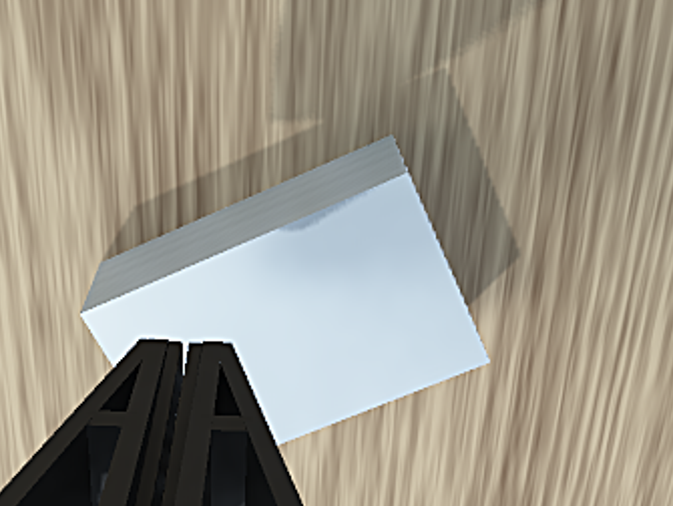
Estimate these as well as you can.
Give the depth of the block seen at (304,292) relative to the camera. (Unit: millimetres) Around 144 mm
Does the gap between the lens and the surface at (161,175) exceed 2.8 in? Yes
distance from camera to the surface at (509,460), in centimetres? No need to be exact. Around 18 cm
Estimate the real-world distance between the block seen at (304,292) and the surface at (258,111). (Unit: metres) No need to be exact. Around 0.03 m
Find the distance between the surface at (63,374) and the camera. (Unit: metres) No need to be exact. Around 0.17 m
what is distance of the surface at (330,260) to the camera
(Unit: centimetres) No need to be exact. Around 14 cm
